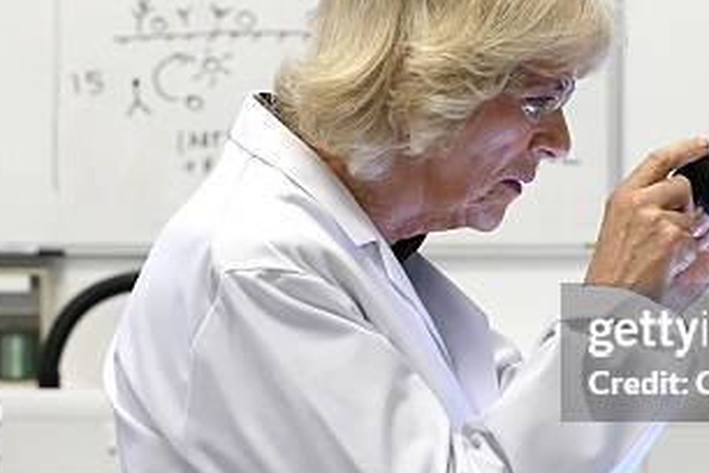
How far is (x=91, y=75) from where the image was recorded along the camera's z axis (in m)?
2.82

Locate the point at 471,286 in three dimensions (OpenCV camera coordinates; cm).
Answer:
(19, 8, 271)

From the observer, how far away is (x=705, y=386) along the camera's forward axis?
1476 millimetres

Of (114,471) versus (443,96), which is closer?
(443,96)

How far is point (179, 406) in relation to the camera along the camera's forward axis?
1.21 metres

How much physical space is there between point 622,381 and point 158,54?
171 cm

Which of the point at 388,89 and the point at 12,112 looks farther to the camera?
the point at 12,112

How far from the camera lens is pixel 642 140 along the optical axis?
8.67 ft

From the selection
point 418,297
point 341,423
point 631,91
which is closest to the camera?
point 341,423

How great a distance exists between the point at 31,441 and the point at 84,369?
21 centimetres

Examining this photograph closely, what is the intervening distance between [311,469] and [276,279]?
0.45 feet

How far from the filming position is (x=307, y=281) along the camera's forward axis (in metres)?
1.18

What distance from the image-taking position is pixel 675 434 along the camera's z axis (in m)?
2.54

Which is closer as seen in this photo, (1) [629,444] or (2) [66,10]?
(1) [629,444]

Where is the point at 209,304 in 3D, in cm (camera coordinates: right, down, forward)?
(-10, 5, 119)

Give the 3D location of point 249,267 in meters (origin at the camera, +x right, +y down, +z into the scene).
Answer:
(-0.07, 0.02, 1.18)

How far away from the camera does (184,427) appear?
47.3 inches

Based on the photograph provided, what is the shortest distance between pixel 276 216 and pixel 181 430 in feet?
0.56

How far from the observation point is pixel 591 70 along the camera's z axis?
4.21 ft

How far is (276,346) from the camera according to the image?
115 centimetres

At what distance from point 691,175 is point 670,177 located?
2 cm

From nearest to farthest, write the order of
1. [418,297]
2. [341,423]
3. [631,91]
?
[341,423] → [418,297] → [631,91]

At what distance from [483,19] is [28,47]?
68.9 inches
